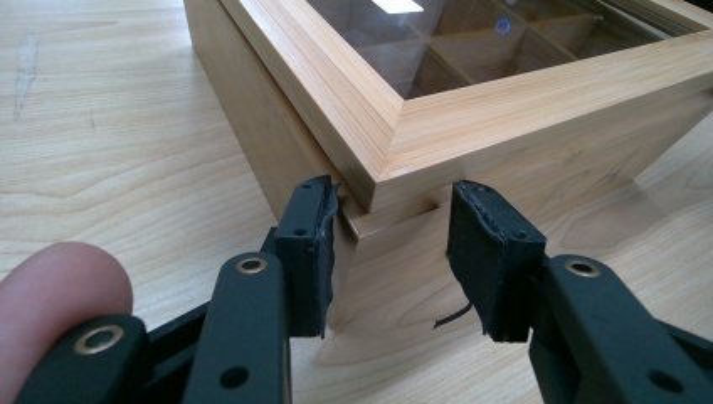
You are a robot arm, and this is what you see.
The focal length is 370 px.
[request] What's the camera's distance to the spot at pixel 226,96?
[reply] 21.2 cm
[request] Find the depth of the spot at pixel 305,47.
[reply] 11.8 cm
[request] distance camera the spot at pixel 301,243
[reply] 7.3 cm
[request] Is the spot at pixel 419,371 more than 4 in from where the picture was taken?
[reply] Yes
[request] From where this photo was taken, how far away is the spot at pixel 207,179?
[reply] 19.3 cm
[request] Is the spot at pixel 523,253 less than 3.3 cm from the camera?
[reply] No
